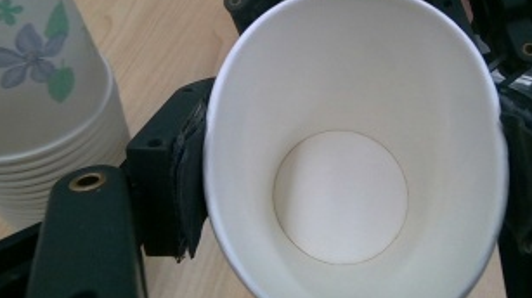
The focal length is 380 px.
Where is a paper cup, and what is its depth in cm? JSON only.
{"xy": [354, 160], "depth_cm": 12.6}
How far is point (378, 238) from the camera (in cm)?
11.3
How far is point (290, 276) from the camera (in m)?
0.086
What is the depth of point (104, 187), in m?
0.065
